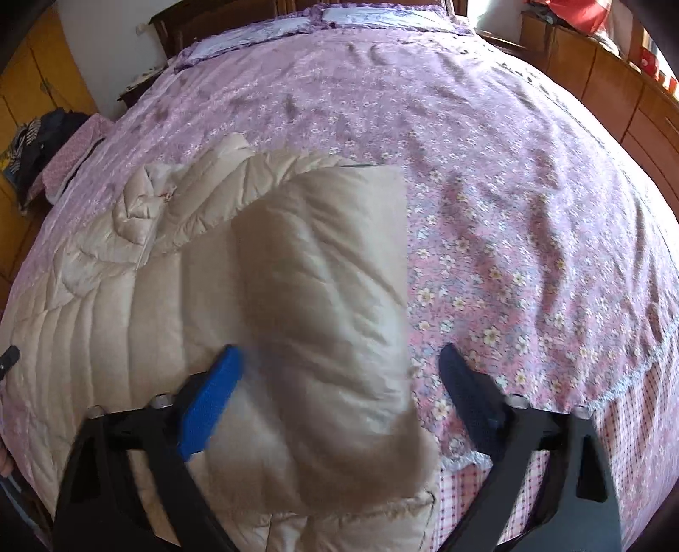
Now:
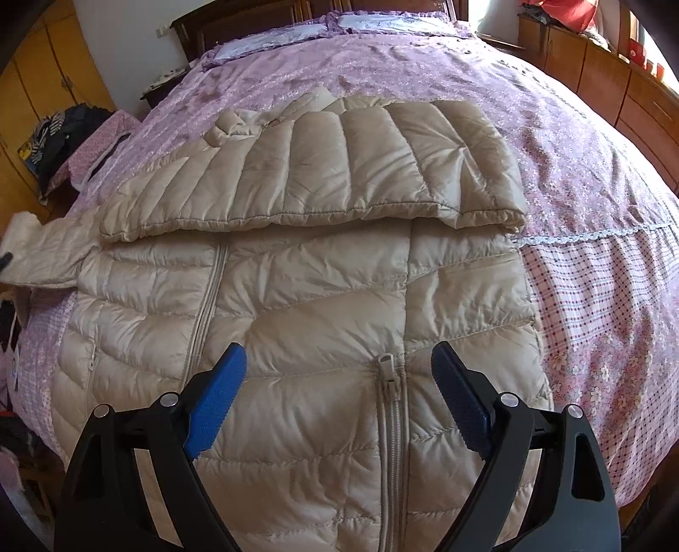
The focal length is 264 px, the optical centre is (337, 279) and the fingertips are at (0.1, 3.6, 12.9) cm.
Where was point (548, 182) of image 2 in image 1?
[553, 312]
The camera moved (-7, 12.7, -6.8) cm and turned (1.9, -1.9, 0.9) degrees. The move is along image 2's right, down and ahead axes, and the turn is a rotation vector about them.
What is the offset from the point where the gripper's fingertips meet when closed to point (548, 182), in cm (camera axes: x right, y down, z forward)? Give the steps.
In image 1: (553, 312)
Lens distortion: too large to triangulate
Depth ≈ 19.5 cm
Right of the camera ≈ 22.0 cm
Down from the camera ≈ -10.1 cm
From the fingertips = (right, down, depth) - fingertips = (22.0, -10.1, 19.5) - (0.1, 3.6, 12.9) = (21.9, -13.7, 6.6) cm
Would the fingertips close on that exact spot? no
